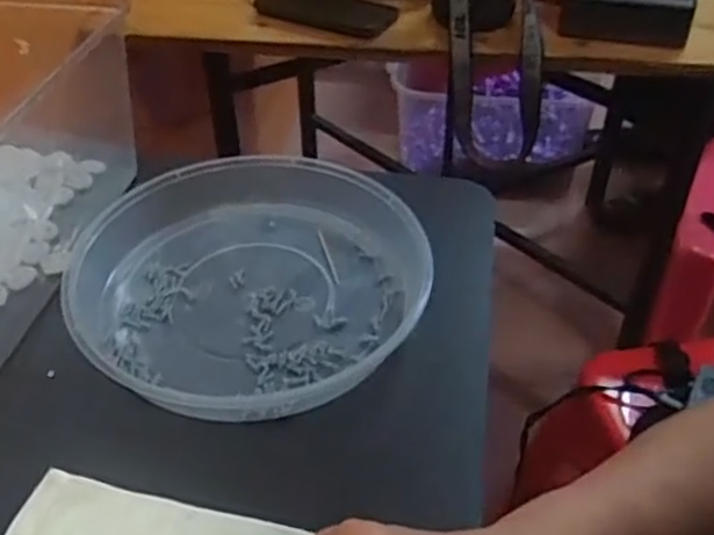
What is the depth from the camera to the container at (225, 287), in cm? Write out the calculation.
Edges: (60, 287), (432, 287)
Physical span across the view ≈ 25.1 cm
Apparent span = 432 - 60 = 372 px
Focal length ≈ 770 px
Depth = focal length · physical span / apparent span = 770 · 25.1 / 372 = 52.0 cm
